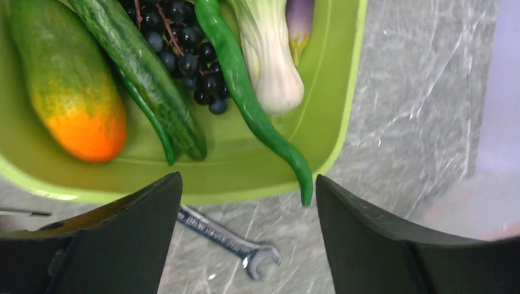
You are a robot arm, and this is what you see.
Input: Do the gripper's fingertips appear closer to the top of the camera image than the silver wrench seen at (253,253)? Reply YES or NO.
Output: YES
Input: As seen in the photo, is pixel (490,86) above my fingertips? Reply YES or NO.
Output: YES
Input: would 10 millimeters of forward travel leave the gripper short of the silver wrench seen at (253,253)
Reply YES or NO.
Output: YES
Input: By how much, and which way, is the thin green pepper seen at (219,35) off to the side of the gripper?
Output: Left 30 millimeters
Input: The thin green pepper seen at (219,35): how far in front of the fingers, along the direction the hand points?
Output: 141 millimeters
